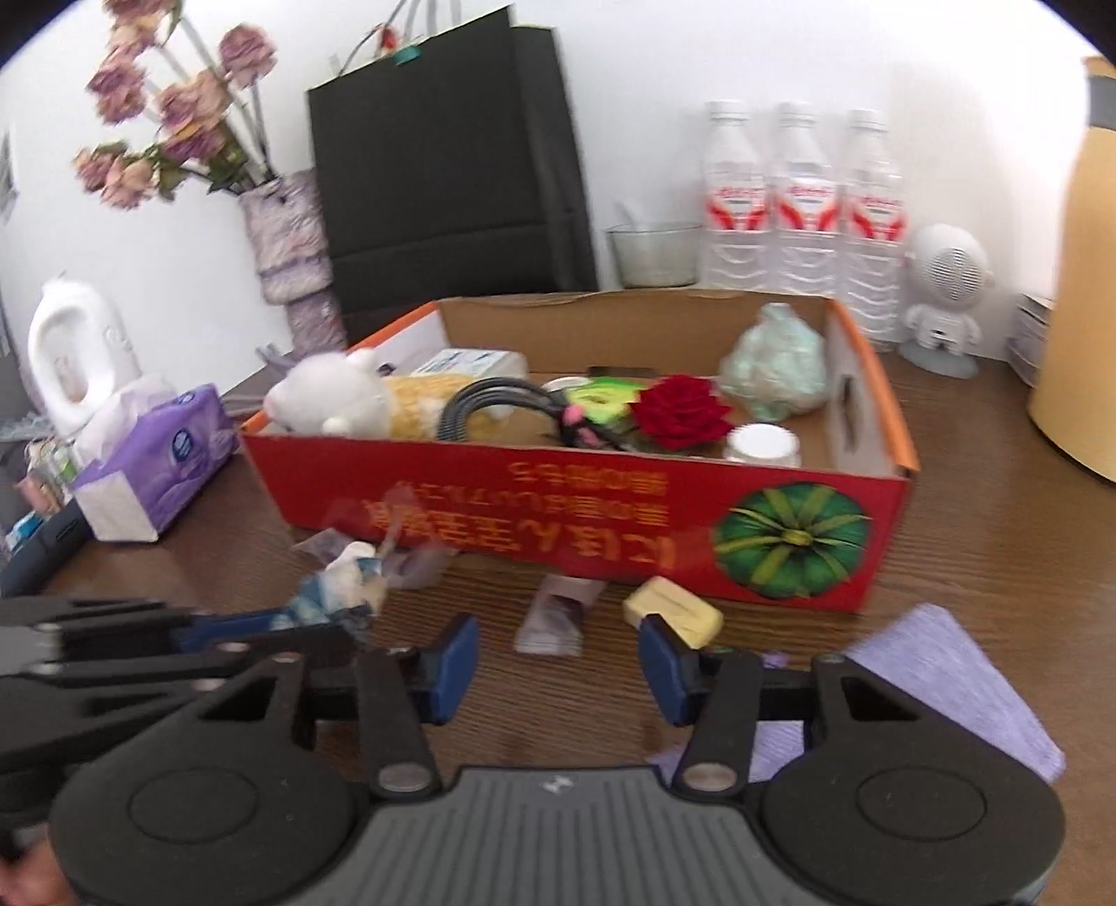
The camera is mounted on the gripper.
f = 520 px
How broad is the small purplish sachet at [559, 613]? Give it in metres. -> roughly 0.024 metres
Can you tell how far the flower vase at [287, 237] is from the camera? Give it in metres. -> Approximately 0.453 metres.
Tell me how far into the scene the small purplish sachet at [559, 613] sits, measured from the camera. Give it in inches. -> Looks like 8.1 inches.
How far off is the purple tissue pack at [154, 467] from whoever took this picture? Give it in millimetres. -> Roughly 301 millimetres from the viewpoint.
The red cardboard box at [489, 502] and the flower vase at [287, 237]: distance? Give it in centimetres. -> I'd say 45.9 centimetres.
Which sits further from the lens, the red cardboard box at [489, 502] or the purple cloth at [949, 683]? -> The red cardboard box is the farther one.
